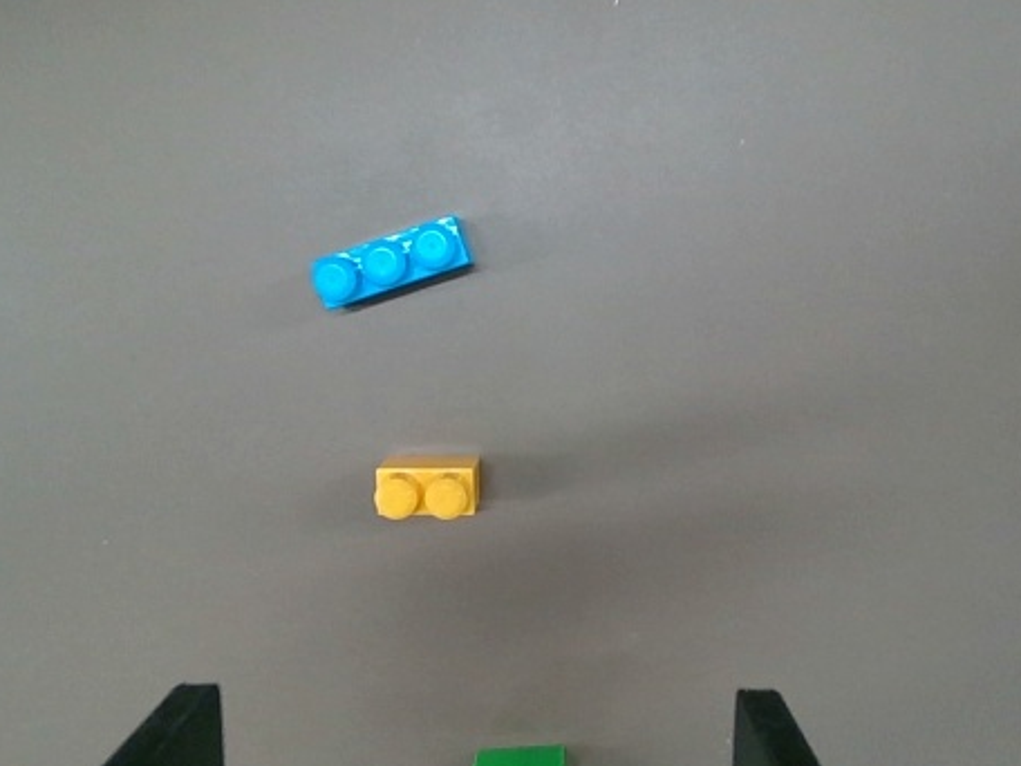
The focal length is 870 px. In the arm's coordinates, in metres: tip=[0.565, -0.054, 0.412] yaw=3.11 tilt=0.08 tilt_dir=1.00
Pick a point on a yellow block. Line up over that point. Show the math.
Yellow block: at (437, 487)
Spot straight below the gripper: (548, 374)
Gap right in the picture ≈ -0.069 m
Gap up in the picture ≈ -0.063 m
Picture right, in the arm's axes = (cos(yaw), sin(yaw)) = (cos(3.11), sin(3.11)) = (-1.000, 0.032)
Picture up, in the arm's axes = (-sin(yaw), cos(yaw)) = (-0.032, -1.000)
Move = gap right × picture right + gap up × picture up = -0.069 × (-1.000, 0.032) + (-0.063) × (-0.032, -1.000) = (0.071, 0.061) m
Target = tip + move = (0.565, -0.054) + (0.071, 0.061) = (0.636, 0.007) m
Distance to move = √(0.071² + 0.061²) = 0.094 m
Lined up before the move (within 0.02 m)? 0.094 ≥ 0.02, so no
